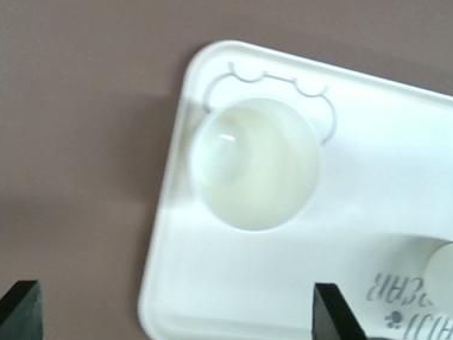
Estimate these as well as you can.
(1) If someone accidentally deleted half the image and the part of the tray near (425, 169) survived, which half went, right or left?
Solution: left
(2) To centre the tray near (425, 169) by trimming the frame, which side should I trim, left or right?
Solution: left
